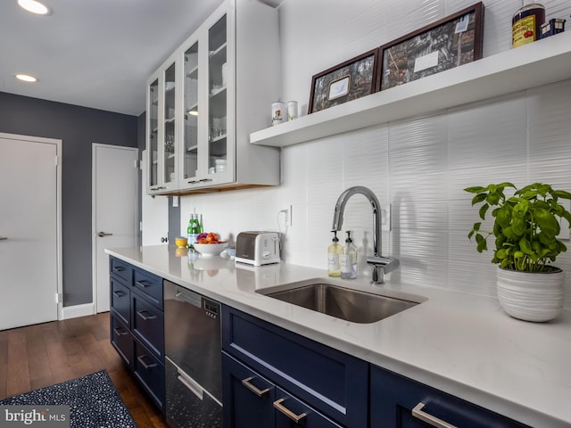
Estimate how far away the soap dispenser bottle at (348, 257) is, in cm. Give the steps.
Opposite edges: (350, 230), (348, 279)
True size ≈ 20.9 cm
Apparent size = √((350 − 348)² + (279 − 230)²) = 49 px
Focal length ≈ 330 px
Depth = focal length × true size ÷ apparent size = 330 × 20.9 ÷ 49 = 140.8 cm
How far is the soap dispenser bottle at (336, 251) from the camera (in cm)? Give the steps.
Opposite edges: (335, 230), (335, 277)
True size ≈ 21.0 cm
Apparent size = 277 − 230 = 47 px
Depth = focal length × true size ÷ apparent size = 330 × 21.0 ÷ 47 = 147.4 cm
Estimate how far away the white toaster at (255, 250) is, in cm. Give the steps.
Opposite edges: (235, 248), (280, 248)
True size ≈ 25.5 cm
Apparent size = 280 − 235 = 45 px
Depth = focal length × true size ÷ apparent size = 330 × 25.5 ÷ 45 = 187.0 cm
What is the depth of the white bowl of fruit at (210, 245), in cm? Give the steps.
Opposite edges: (192, 244), (228, 244)
True size ≈ 24.3 cm
Apparent size = 228 − 192 = 36 px
Depth = focal length × true size ÷ apparent size = 330 × 24.3 ÷ 36 = 222.8 cm
